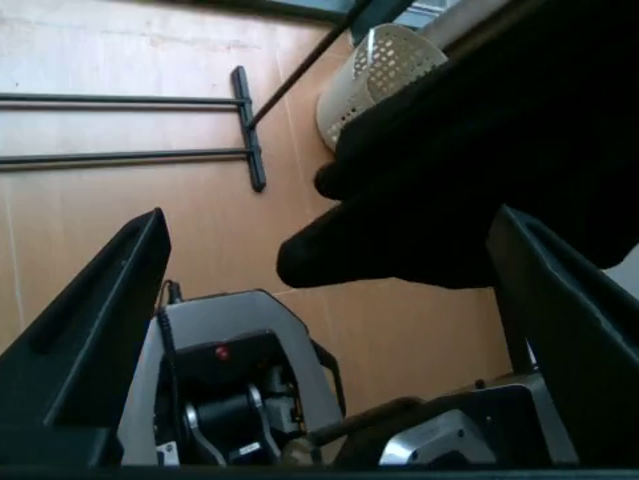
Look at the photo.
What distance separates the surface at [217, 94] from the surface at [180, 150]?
About 0.24 m, straight-line.

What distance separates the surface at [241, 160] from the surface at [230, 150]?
About 0.05 m, straight-line.

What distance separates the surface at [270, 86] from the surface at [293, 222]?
About 0.48 m, straight-line.

